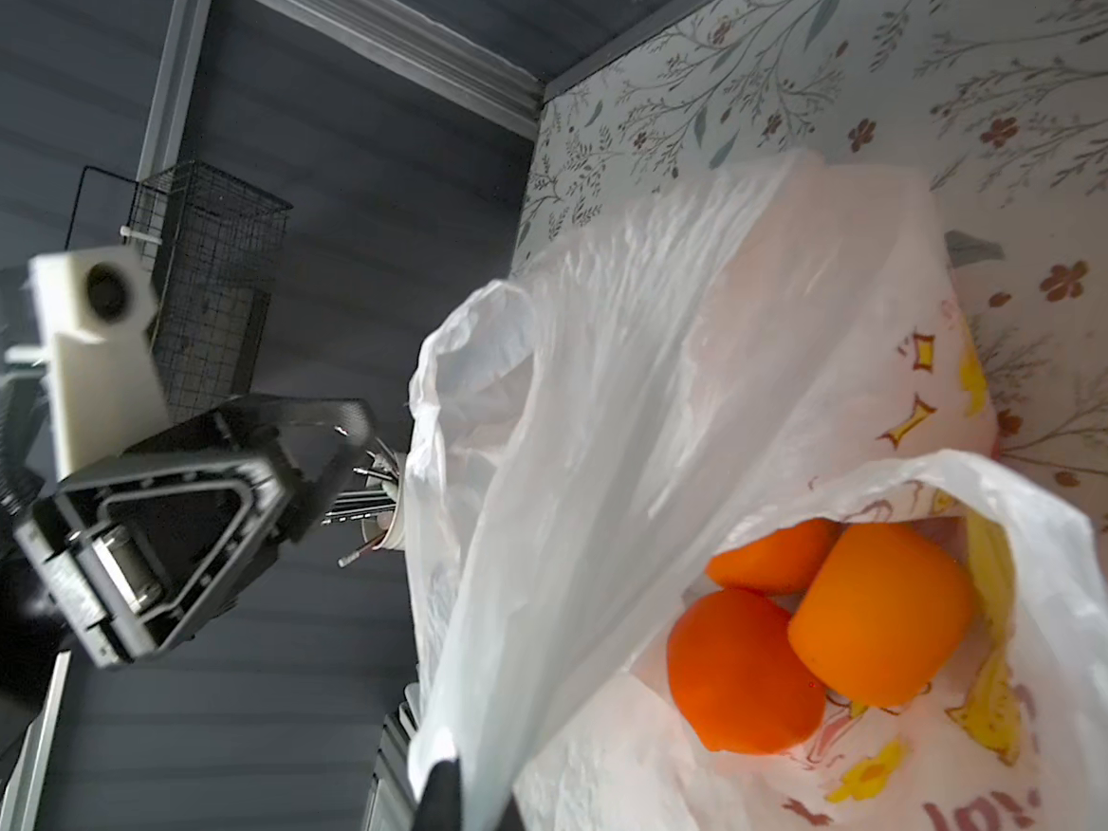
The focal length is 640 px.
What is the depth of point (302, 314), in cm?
70.3
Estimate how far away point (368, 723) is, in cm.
78.4
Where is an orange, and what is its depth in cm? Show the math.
Pixel: (886, 612)
Edges: (838, 691), (928, 541)
Size in pixels = sqrt((928 - 838)^2 + (691 - 541)^2) = 175 px
Real size: about 6.9 cm
Distance from the camera = focal length * real size / size in pixels = 640 * 6.9 / 175 = 25.2 cm
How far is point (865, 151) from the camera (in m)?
0.36
